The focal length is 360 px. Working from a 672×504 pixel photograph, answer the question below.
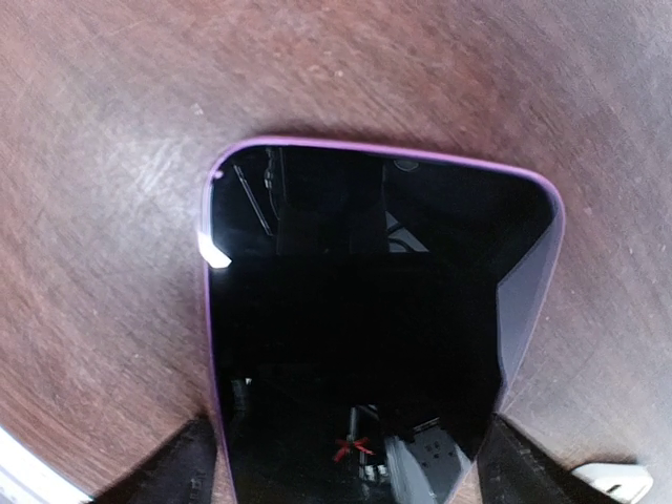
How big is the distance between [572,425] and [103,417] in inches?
6.34

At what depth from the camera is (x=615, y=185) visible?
66 millimetres

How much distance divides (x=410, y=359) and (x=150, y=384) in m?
0.071

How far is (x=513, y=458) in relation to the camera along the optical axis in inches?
2.54

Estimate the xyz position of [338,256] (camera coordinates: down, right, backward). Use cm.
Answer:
(0.1, -0.1, -7.2)

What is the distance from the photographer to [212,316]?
76 mm

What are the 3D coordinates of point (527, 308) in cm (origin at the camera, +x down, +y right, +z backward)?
(1.4, 4.5, -7.7)

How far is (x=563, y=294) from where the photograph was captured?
0.076 m

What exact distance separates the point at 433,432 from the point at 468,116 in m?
0.081

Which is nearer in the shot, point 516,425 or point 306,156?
point 306,156

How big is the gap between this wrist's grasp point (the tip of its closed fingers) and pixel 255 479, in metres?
0.035

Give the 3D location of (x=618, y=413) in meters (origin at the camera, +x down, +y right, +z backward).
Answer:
(0.062, 0.106, -0.097)

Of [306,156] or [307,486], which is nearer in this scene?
[306,156]

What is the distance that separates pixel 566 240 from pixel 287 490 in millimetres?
110

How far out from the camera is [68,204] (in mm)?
66

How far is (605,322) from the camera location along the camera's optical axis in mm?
80

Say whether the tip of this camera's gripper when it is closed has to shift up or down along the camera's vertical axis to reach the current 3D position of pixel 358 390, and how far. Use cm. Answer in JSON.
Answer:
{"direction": "up", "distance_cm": 2.0}

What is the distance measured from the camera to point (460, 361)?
8.1 centimetres

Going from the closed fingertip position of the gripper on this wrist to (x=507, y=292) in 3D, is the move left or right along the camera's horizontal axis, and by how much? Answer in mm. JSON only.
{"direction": "right", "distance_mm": 37}

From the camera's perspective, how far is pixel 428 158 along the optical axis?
0.065m

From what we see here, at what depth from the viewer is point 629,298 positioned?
0.078 metres

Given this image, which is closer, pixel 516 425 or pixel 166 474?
pixel 166 474

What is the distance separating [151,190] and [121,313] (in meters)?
0.034

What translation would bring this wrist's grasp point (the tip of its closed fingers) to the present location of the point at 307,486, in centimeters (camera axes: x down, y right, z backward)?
(2.1, -1.3, -0.4)
